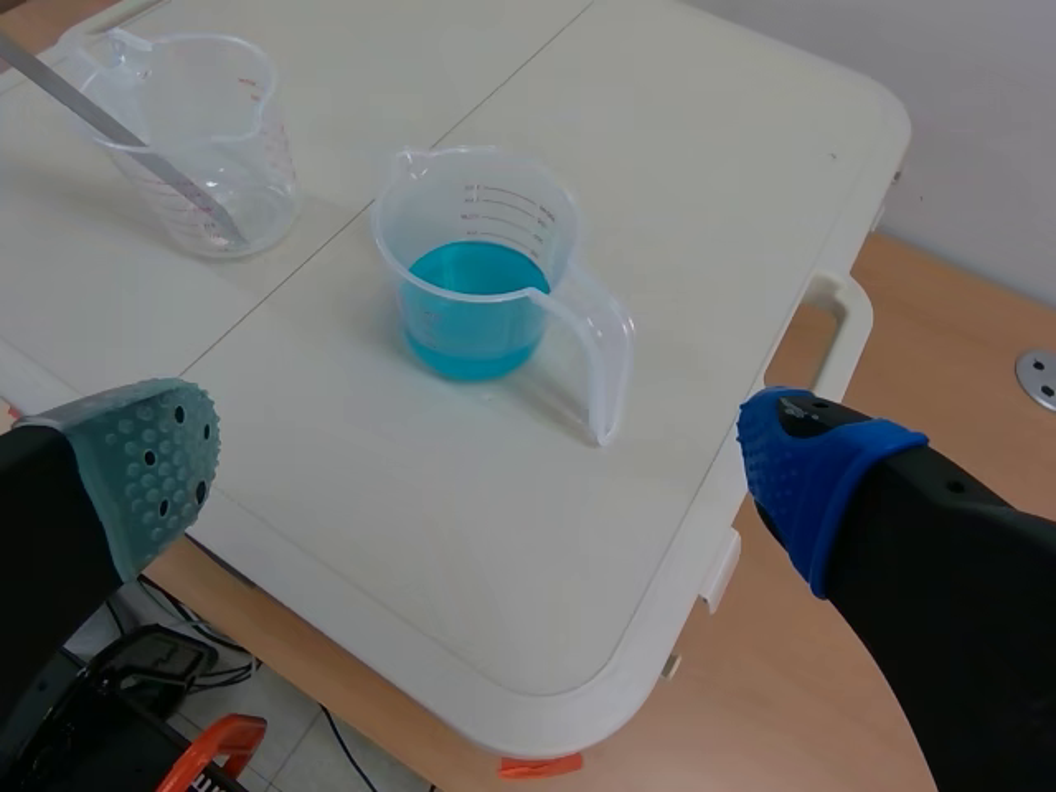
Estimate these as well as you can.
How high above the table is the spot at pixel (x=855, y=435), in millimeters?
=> 232 mm.
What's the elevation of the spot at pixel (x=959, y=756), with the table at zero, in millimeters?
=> 232 mm.
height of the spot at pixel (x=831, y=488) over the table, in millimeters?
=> 226 mm.
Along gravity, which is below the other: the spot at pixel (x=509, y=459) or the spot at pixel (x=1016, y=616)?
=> The spot at pixel (x=509, y=459).
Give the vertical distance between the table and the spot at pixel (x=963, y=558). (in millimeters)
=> 242 mm.
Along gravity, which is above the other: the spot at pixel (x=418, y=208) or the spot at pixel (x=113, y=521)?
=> The spot at pixel (x=113, y=521).
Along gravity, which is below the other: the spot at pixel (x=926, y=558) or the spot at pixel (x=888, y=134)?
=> The spot at pixel (x=888, y=134).
